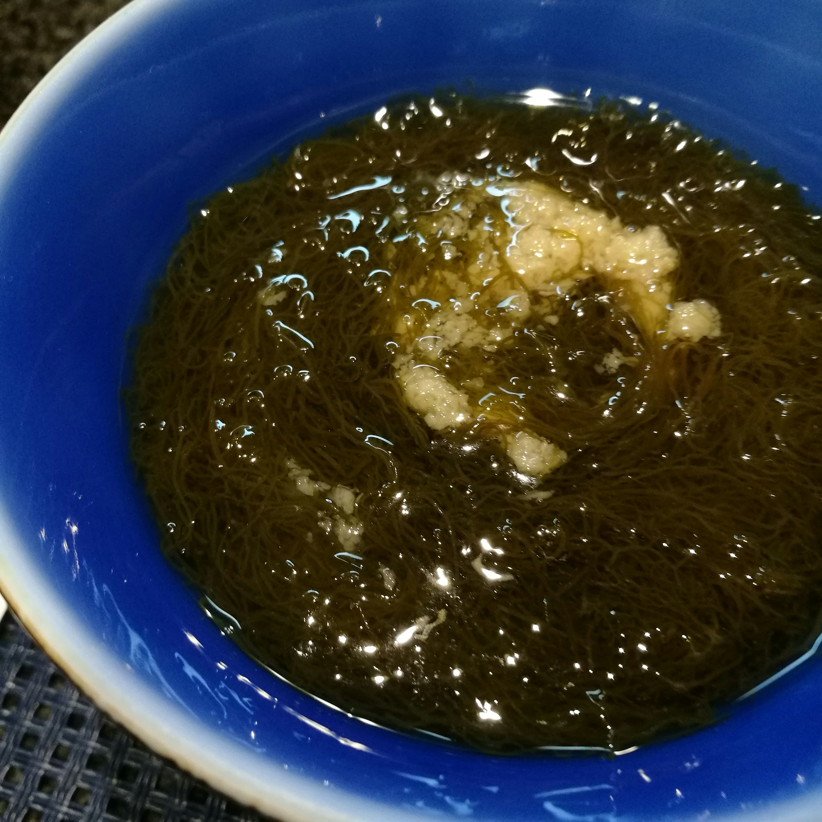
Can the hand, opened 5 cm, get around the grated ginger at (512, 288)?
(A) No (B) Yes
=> (B)
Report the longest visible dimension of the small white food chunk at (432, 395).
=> 1.1 cm
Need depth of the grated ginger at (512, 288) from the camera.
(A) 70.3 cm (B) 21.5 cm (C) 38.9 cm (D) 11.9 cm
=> (D)
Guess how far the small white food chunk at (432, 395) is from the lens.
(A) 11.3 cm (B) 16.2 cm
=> (A)
